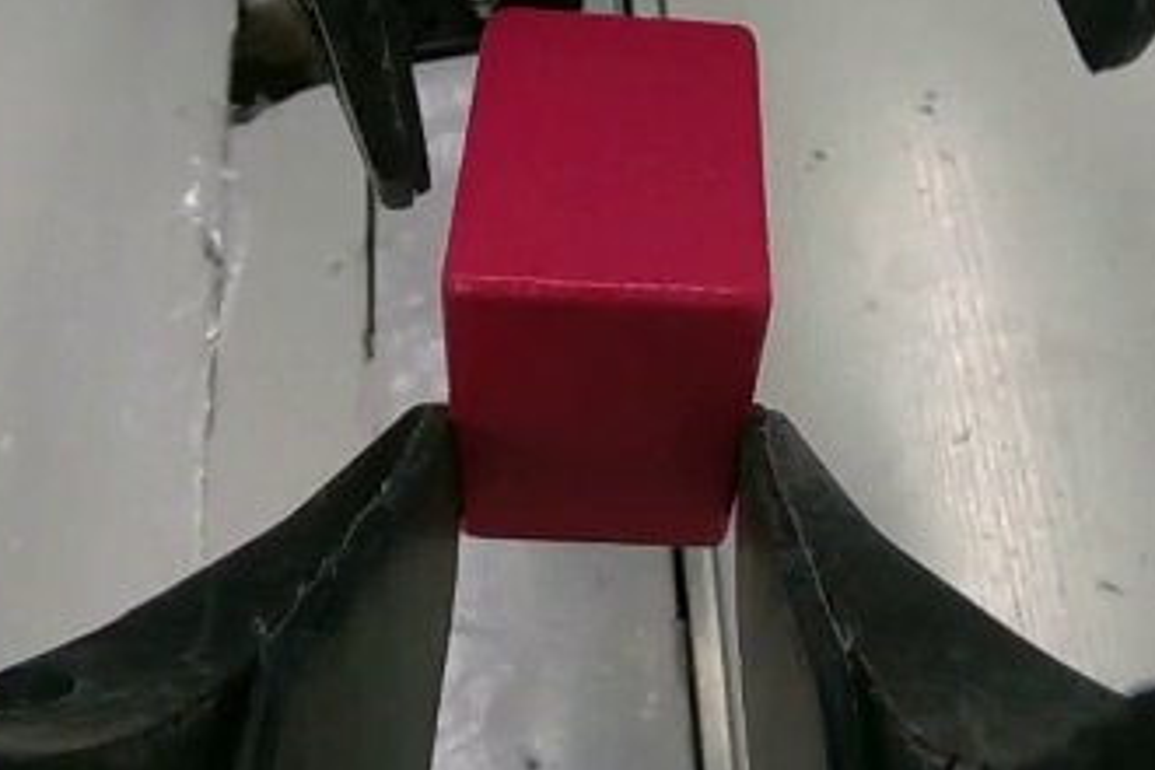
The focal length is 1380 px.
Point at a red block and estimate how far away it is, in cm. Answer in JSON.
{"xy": [607, 292], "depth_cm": 12.6}
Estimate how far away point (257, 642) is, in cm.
8.3
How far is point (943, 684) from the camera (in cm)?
7.7
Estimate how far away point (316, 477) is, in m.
0.44
